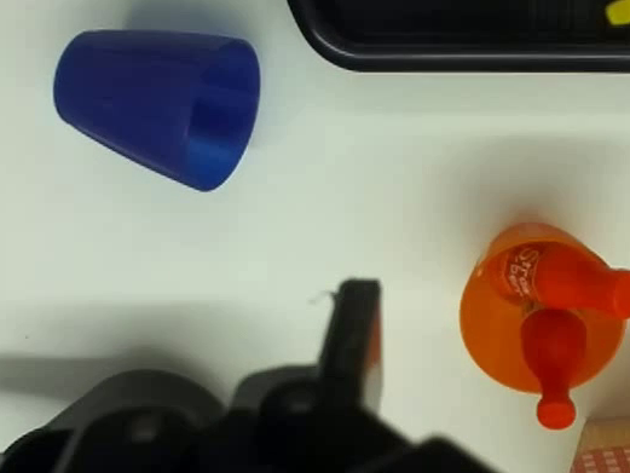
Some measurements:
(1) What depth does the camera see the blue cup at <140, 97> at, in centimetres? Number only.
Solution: 42.5
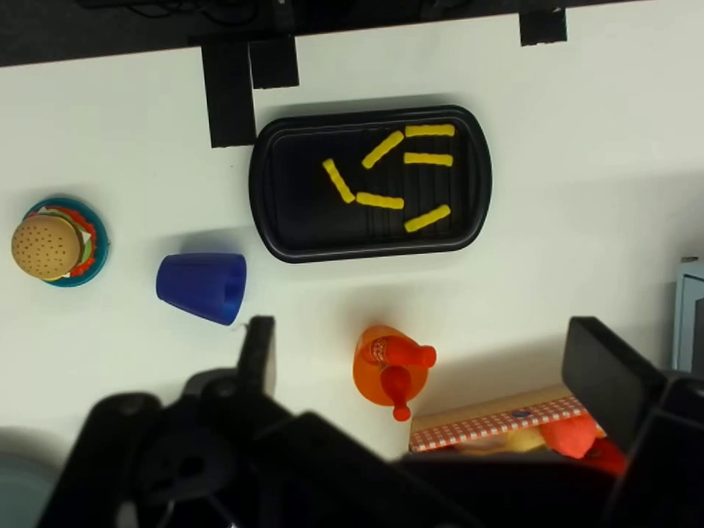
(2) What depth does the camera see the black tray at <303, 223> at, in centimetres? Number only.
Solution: 59.4
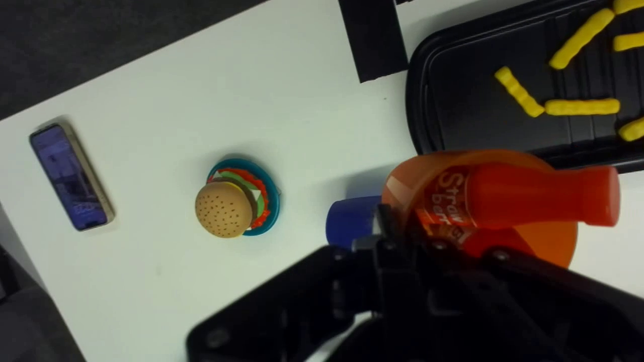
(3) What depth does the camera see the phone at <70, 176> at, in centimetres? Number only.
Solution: 50.6
